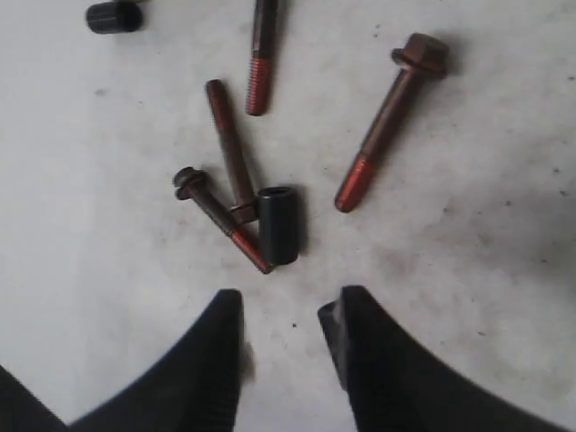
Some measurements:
> So which is further, the black sleeve near (277, 226) or the rusty bolt near (393, 121)?
black sleeve
> Measure how far the rusty bolt near (393, 121) and the black sleeve near (277, 226) are from each other. Use m.
0.074
> Measure the spot at pixel (318, 389) to the spot at pixel (484, 296), straight line. Use m.
0.108
> Say which is nearer to the lens: the spot at pixel (318, 389) or the spot at pixel (364, 92).
spot at pixel (364, 92)
